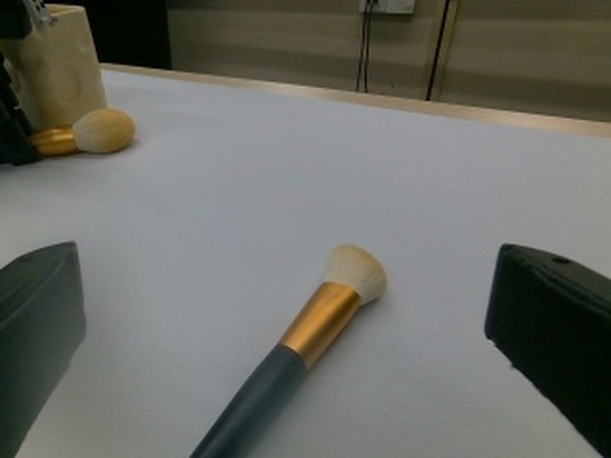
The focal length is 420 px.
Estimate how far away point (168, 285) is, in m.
0.232
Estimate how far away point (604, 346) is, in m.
0.064
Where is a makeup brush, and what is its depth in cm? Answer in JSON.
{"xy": [102, 132], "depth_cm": 37.2}
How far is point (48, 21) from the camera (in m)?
0.333
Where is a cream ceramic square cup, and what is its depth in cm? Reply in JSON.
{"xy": [50, 60], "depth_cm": 37.6}
